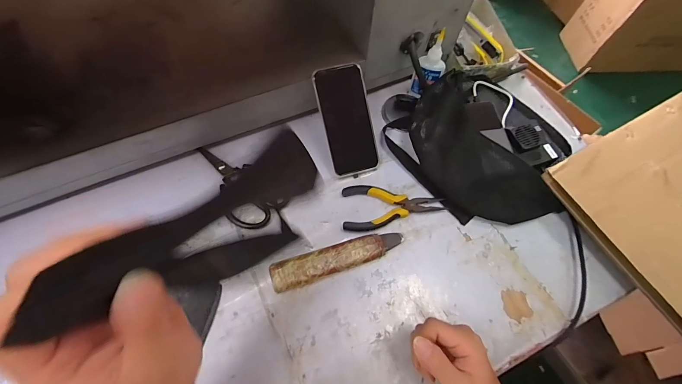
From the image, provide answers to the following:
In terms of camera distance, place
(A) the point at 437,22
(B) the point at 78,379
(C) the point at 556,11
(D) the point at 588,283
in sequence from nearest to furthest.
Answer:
(B) the point at 78,379, (D) the point at 588,283, (A) the point at 437,22, (C) the point at 556,11

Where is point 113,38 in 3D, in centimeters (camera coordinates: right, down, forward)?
(-33.6, -22.7, 47.2)

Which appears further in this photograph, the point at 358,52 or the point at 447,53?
the point at 447,53

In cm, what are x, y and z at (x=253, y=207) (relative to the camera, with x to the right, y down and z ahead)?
(-13.1, 2.4, 47.8)

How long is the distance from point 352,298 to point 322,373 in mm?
98

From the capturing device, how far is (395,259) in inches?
18.08

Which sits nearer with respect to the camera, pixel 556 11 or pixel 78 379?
pixel 78 379

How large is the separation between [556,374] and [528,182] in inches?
37.26

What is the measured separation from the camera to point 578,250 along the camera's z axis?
1.527 feet

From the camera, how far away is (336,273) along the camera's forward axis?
0.443 metres

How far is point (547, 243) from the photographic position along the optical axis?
18.79 inches

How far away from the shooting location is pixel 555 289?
0.447 m

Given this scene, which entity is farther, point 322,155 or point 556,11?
point 556,11

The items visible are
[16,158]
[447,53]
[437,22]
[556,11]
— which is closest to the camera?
[16,158]

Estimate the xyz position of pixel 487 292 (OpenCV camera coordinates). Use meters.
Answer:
(0.204, 0.139, 0.444)

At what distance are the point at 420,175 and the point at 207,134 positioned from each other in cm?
33.1

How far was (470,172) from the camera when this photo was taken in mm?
475

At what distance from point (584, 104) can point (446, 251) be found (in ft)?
5.393

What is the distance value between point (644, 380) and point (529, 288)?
95.6 cm

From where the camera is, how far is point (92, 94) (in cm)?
43.4

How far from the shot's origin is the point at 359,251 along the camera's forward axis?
1.455 ft

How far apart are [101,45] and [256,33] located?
223 mm

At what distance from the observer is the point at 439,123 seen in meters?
0.463
